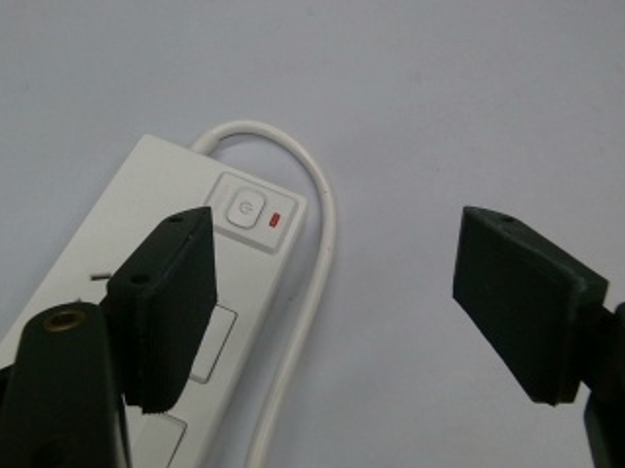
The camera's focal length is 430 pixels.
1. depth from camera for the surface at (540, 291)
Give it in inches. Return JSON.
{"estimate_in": 3.1}
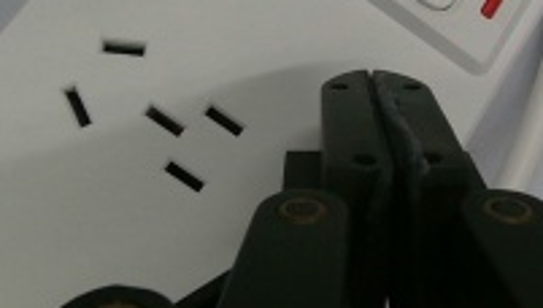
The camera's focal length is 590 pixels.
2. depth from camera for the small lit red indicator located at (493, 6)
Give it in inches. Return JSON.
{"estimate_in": 4.6}
